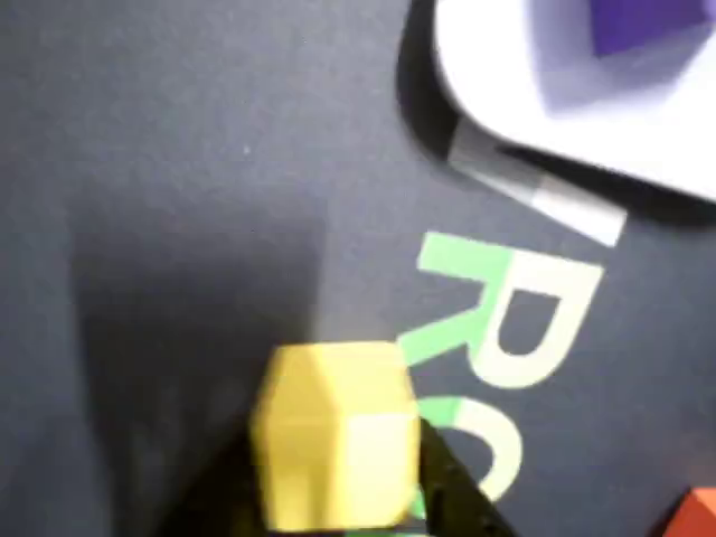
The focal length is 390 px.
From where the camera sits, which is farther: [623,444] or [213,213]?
[623,444]

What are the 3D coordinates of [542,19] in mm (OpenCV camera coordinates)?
(31, -43, 66)

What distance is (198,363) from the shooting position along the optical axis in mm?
87

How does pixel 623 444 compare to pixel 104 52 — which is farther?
pixel 623 444

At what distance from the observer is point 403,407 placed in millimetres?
64

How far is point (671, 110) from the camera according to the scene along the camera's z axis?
0.229 feet

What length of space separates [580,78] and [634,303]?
49mm

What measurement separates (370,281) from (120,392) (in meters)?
0.06

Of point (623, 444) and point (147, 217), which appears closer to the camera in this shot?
point (147, 217)

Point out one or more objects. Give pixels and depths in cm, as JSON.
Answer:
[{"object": "orange block", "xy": [696, 511], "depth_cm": 10.0}, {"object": "yellow block", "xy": [336, 449], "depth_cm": 6.4}]

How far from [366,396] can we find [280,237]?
3.5 centimetres

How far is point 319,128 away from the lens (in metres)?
0.07

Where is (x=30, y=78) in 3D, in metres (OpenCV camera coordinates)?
(-0.056, -0.034, 0.066)

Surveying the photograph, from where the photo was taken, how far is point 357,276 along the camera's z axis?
0.08 m

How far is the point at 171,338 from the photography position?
8.5 centimetres

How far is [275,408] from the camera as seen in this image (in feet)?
0.21

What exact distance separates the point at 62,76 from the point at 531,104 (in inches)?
3.23

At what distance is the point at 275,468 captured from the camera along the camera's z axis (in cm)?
6.5
